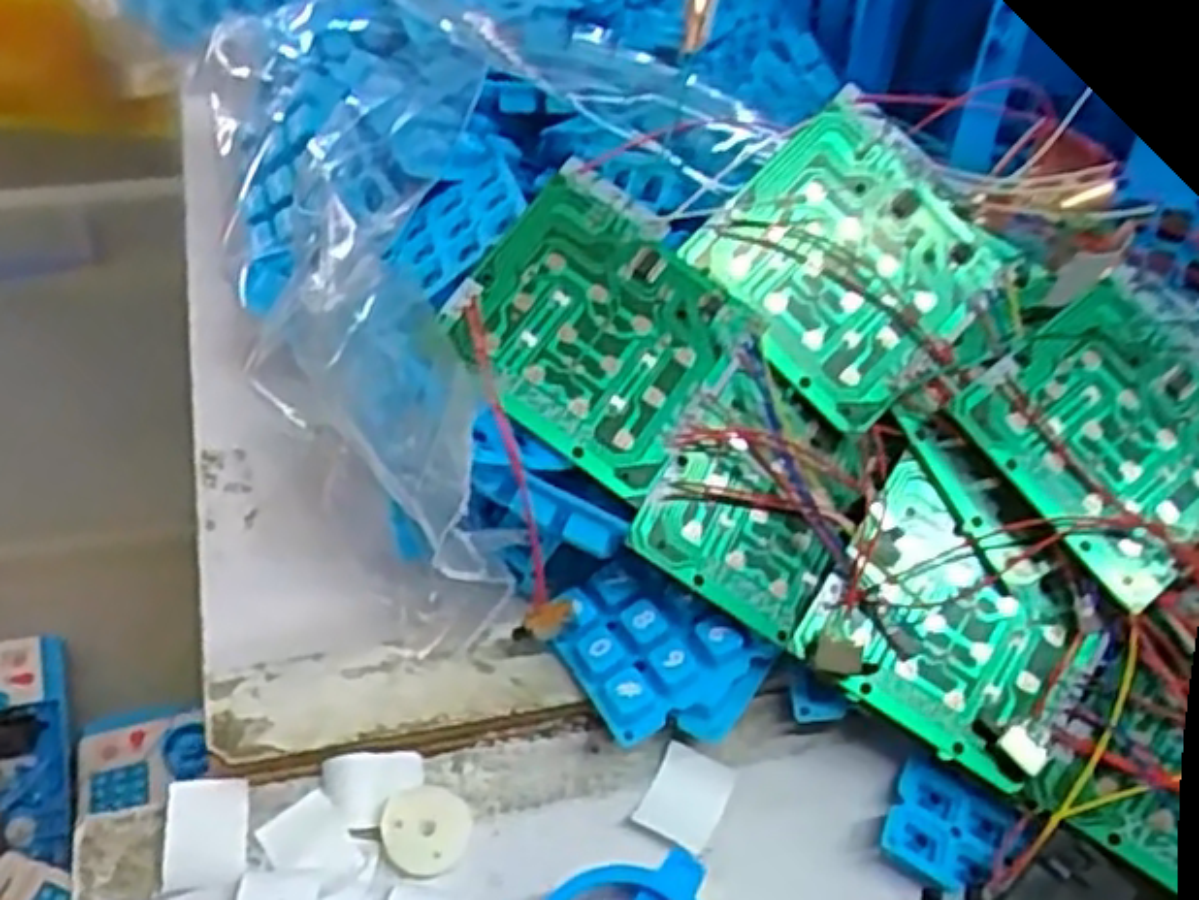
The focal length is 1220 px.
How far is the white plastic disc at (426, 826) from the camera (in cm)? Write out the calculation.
Edges: (378, 829), (472, 829)
Actual span ≈ 2.5 cm
Span in the image = 472 - 378 = 94 px
Depth = focal length · actual span / span in the image = 1220 · 2.5 / 94 = 32.4 cm
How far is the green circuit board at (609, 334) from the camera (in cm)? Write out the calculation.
Edges: (490, 246), (697, 393)
Actual span ≈ 6.9 cm
Span in the image = √((697 - 490)² + (393 - 246)²) = 254 px
Depth = focal length · actual span / span in the image = 1220 · 6.9 / 254 = 33.1 cm
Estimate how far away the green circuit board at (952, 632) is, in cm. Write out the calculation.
Edges: (853, 542), (1079, 694)
Actual span ≈ 7.3 cm
Span in the image = √((1079 - 853)² + (694 - 542)²) = 272 px
Depth = focal length · actual span / span in the image = 1220 · 7.3 / 272 = 32.7 cm
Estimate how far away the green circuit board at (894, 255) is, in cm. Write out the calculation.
Edges: (771, 155), (955, 343)
Actual span ≈ 7.5 cm
Span in the image = √((955 - 771)² + (343 - 155)²) = 263 px
Depth = focal length · actual span / span in the image = 1220 · 7.5 / 263 = 34.8 cm
